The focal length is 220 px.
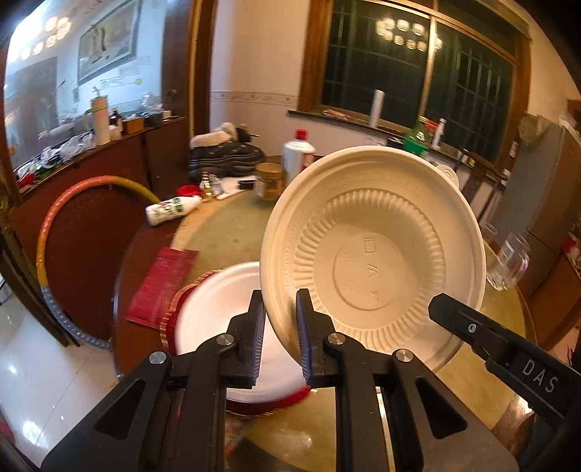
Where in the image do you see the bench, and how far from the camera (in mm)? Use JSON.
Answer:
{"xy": [232, 225], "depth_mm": 513}

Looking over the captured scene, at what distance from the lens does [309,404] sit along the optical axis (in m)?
0.238

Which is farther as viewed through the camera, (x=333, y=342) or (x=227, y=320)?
(x=227, y=320)

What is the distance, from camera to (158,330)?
0.295 m

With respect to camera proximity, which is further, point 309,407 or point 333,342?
point 309,407

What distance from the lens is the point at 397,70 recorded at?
1.194 m

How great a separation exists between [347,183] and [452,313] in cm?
10.9

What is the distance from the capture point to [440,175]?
115mm

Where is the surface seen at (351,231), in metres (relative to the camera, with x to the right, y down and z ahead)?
(0.051, -0.005, 0.154)

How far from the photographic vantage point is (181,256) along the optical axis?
0.405 meters

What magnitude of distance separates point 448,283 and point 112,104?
151.0 cm

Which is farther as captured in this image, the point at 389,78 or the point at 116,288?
the point at 389,78

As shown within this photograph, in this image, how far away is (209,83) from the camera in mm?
1376

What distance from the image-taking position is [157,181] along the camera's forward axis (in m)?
1.266

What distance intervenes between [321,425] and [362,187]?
0.943 feet

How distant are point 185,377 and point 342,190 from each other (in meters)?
0.136

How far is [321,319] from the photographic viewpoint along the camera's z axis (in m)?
0.092

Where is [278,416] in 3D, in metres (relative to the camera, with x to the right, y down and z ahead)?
(-0.001, 0.229, 0.222)
